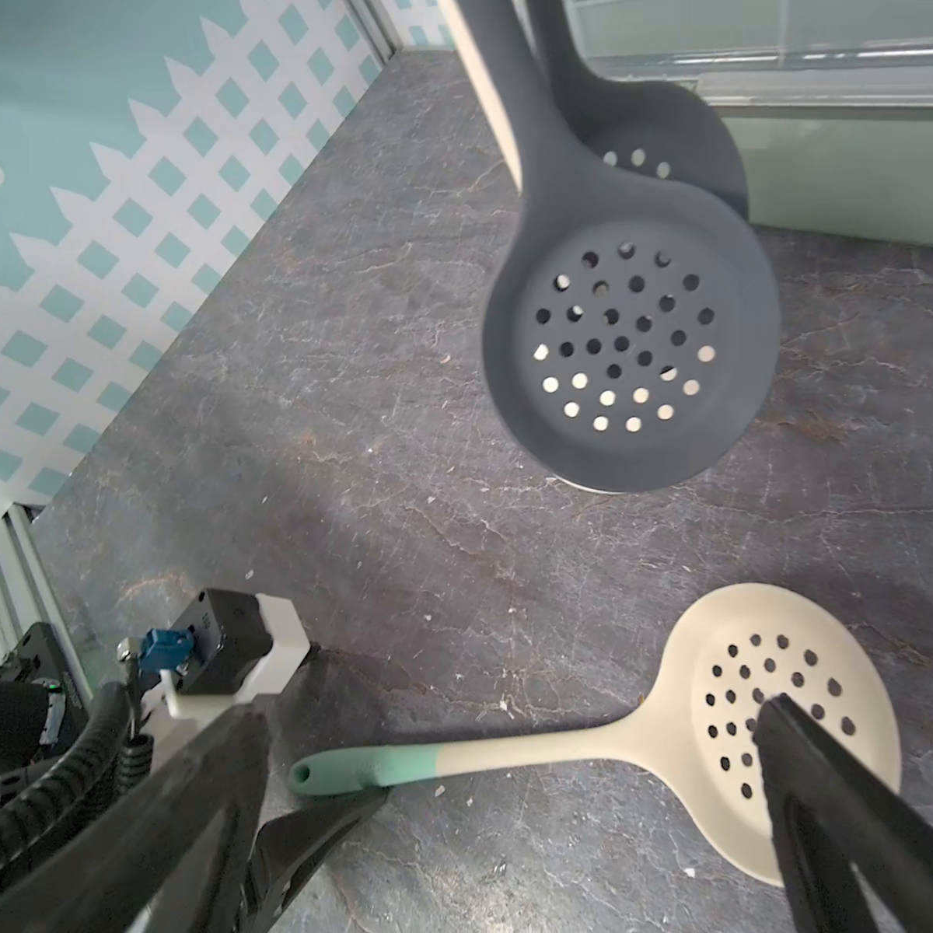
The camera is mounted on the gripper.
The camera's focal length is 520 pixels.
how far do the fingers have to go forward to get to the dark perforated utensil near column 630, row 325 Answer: 0.127 meters
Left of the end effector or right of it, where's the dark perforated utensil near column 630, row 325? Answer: Right
